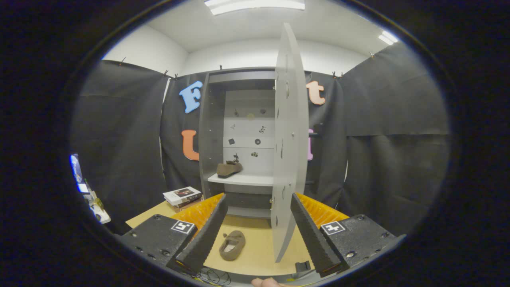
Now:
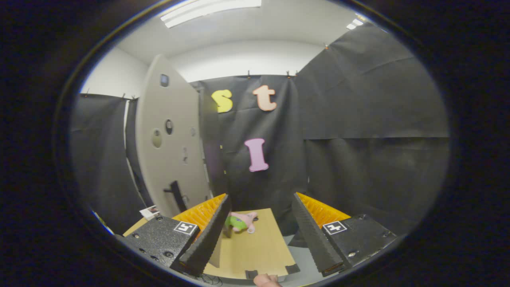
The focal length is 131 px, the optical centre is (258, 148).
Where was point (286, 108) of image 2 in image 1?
[333, 105]
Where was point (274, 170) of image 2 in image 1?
[319, 161]
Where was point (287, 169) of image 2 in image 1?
[329, 162]
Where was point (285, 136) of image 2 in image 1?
[331, 130]
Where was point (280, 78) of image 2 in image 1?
[327, 77]
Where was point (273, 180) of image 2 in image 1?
[315, 172]
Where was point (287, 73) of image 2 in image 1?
[333, 74]
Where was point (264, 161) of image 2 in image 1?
[311, 151]
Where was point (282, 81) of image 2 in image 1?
[329, 79]
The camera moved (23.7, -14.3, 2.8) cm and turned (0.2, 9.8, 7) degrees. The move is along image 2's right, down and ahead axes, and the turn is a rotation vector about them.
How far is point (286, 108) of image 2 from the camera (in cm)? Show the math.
Match in image 1: (333, 105)
Lens distortion: too large to triangulate
Depth by eye ≈ 122.3 cm
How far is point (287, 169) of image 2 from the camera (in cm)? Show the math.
Match in image 1: (329, 162)
Lens distortion: too large to triangulate
Depth by eye ≈ 125.3 cm
